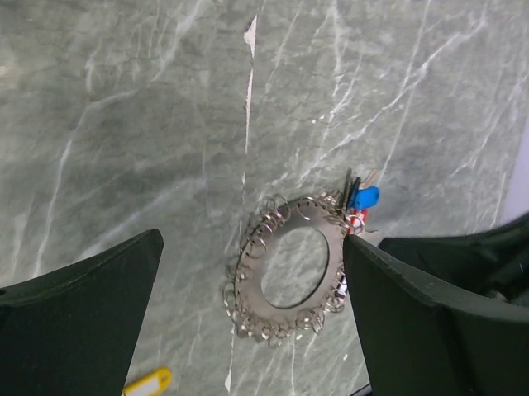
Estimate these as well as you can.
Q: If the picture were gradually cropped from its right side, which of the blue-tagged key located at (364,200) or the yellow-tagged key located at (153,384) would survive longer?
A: the yellow-tagged key
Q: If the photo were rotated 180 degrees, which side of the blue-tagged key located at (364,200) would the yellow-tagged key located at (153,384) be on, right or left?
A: right
